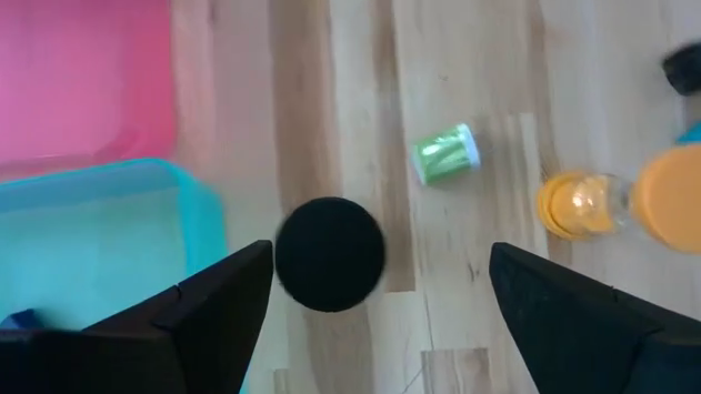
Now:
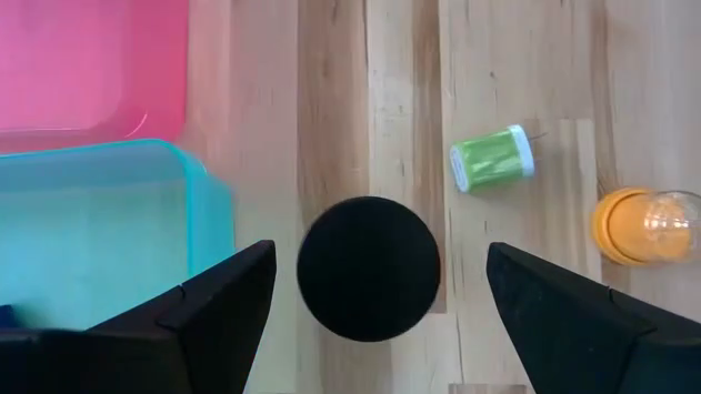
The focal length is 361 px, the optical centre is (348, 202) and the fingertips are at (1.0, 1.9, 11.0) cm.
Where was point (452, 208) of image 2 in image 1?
[416, 198]
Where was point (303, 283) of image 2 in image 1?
[281, 272]
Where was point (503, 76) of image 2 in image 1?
[454, 79]
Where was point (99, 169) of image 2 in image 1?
[101, 186]
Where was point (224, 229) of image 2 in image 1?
[217, 231]
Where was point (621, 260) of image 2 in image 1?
[564, 235]
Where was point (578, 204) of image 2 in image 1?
[524, 189]
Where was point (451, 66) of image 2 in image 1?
[408, 73]
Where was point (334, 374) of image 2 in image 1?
[321, 346]
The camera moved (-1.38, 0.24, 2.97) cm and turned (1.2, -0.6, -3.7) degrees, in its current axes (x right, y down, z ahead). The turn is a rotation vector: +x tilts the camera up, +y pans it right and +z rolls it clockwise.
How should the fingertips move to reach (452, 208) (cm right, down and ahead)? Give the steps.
In image 1: (416, 198)
Lens distortion: small
Without the rotation = (416, 198) rotated by (-1.2, 0.6, 3.7) degrees = (420, 210)
Disparity in x = 420 - 452 = -32 px
Pixels from centre = 420 - 348 = 72 px
Depth = (focal length × move right - pixels from centre × move ahead) / disparity = (361 × (-1.38) - 72 × 2.97) / (-32) = (-498.18 - 213.84) / (-32) = -712.02 / (-32) = 22.3 cm
Right of the camera = (x - centre x) × depth / focal length = (452 - 348) × 22.3 / 361 = 6.4 cm
Down from the camera = (y - centre y) × depth / focal length = (208 - 202) × 22.3 / 361 = 0.4 cm
Offset = (right, down, depth) - fingertips = (6.4, 0.4, 22.3) - (1.0, 1.9, 11.0) = (5.4, -1.5, 11.3) cm
Between the fingers? no
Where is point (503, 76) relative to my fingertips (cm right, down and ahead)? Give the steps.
In image 1: (454, 79)
Lens distortion: small
Without the rotation = (454, 79) rotated by (-1.2, 0.6, 3.7) degrees = (465, 94)
Disparity in x = 465 - 503 = -38 px
Pixels from centre = 465 - 348 = 117 px
Depth = (focal length × move right - pixels from centre × move ahead) / disparity = (361 × (-1.38) - 117 × 2.97) / (-38) = (-498.18 - 347.49) / (-38) = -845.67 / (-38) = 22.3 cm
Right of the camera ≈ 9.6 cm
Down from the camera ≈ -7.9 cm
Offset = (right, down, depth) - fingertips = (9.6, -7.9, 22.3) - (1.0, 1.9, 11.0) = (8.6, -9.8, 11.3) cm
Between the fingers? no
